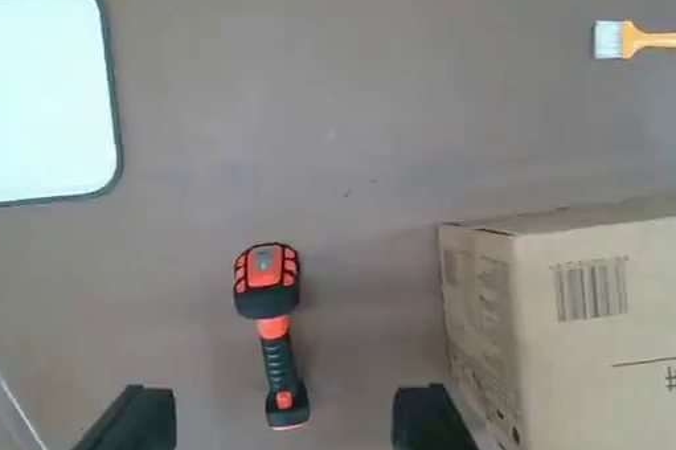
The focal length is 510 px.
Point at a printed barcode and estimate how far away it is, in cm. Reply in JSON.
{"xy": [589, 290], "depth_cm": 37.8}
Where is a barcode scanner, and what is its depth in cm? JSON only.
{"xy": [269, 330], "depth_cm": 53.9}
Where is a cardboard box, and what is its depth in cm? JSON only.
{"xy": [606, 320], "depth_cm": 37.9}
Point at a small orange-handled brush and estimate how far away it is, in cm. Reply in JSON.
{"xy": [648, 40], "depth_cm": 59.9}
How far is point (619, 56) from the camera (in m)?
0.599
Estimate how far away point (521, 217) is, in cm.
53.9
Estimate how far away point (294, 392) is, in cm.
56.8
